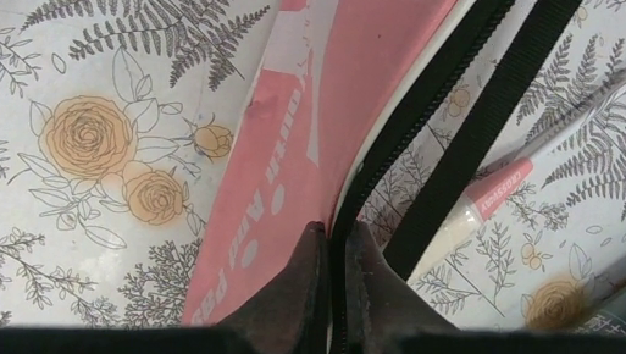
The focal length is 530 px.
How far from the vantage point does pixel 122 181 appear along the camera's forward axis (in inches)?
10.17

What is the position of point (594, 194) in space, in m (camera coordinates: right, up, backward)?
(0.177, -0.011, -0.322)

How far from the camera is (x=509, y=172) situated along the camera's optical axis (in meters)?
0.288

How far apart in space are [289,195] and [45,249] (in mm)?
140

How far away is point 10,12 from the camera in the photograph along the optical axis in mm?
235

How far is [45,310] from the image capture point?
26.1 centimetres

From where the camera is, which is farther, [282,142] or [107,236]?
[107,236]

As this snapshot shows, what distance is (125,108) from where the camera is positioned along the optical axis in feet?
0.830

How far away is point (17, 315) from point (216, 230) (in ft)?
0.339

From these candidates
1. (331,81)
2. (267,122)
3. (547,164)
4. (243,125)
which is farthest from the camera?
(547,164)

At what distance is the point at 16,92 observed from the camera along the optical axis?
0.793ft

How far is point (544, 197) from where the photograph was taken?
31.3cm

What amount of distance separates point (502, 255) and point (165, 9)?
0.232 m

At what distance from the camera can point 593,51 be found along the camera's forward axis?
0.998ft

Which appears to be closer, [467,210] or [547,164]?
[467,210]

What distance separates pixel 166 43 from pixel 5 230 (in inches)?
4.50

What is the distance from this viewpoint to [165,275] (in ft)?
0.889

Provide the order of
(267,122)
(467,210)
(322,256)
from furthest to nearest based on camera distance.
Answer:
(467,210), (267,122), (322,256)

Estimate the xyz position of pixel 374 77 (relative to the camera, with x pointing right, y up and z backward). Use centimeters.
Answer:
(1.6, 2.5, -13.4)

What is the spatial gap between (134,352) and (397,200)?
266 mm

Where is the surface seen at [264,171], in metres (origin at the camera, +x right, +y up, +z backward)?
(-0.019, 0.002, -0.215)

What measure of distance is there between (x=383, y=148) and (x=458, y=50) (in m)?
0.027

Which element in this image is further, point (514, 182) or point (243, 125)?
point (514, 182)
